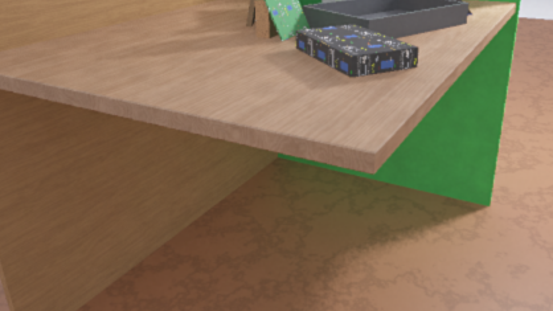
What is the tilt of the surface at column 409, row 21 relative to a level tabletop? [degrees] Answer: approximately 90 deg
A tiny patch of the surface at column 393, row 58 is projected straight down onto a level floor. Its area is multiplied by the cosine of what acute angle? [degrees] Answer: approximately 89 deg
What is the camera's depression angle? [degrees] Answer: approximately 26 deg
